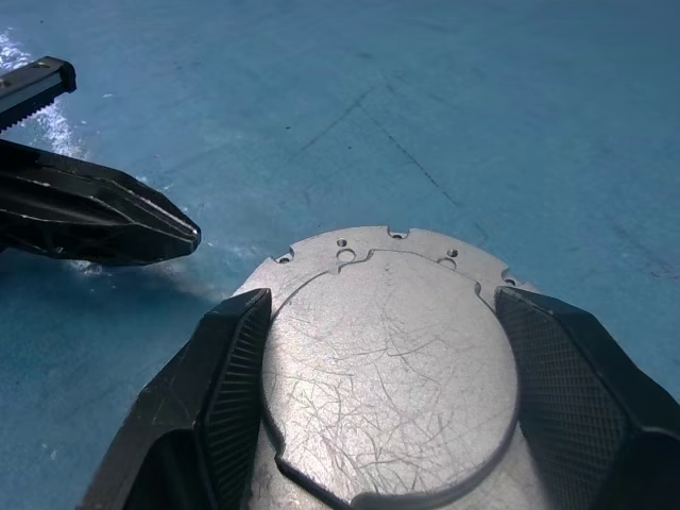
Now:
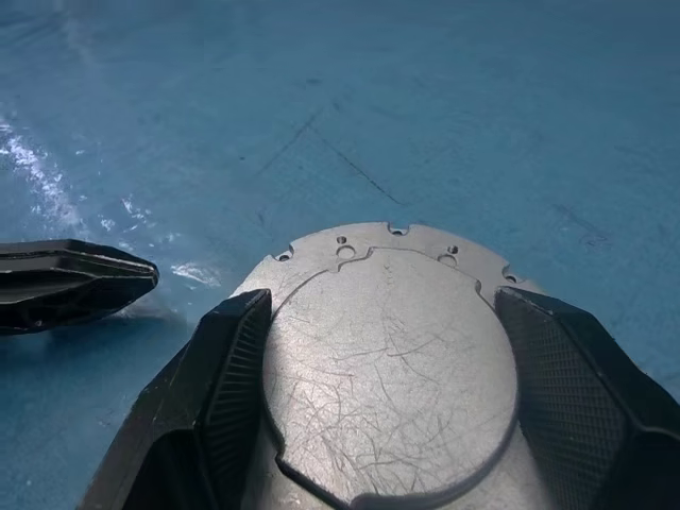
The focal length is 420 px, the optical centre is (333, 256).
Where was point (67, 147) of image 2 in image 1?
[94, 87]
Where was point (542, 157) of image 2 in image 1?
[605, 173]
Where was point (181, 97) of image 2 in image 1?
[220, 49]
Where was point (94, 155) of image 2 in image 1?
[124, 101]
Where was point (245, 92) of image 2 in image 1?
[291, 55]
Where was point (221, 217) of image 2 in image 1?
[263, 190]
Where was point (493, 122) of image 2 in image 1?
[555, 128]
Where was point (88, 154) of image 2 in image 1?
[118, 99]
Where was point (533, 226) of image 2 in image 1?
[594, 247]
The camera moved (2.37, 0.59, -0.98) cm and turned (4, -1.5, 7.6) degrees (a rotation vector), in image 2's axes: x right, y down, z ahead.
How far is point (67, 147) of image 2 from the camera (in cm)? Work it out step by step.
Match in image 1: (94, 87)
Lens distortion: small
With the camera's turn undone = (94, 87) rotated by (-4, 1.5, -7.6) degrees = (96, 153)
Parallax in x = 96 − 67 = 29 px
Pixels from centre = 96 − 333 = -237 px
Depth = (focal length × move right − pixels from centre × move ahead) / parallax = (420 × 2.37 − (-237) × (-0.98)) / 29 = (995.4 − 232.26) / 29 = 763.14 / 29 = 26.3 cm
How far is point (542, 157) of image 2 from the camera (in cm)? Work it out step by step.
Match in image 1: (605, 173)
Lens distortion: small
With the camera's turn undone = (605, 173) rotated by (-4, 1.5, -7.6) degrees = (605, 166)
Parallax in x = 605 − 542 = 63 px
Pixels from centre = 605 − 333 = 272 px
Depth = (focal length × move right − pixels from centre × move ahead) / parallax = (420 × 2.37 − 272 × (-0.98)) / 63 = (995.4 − (-266.56)) / 63 = 1261.96 / 63 = 20.0 cm
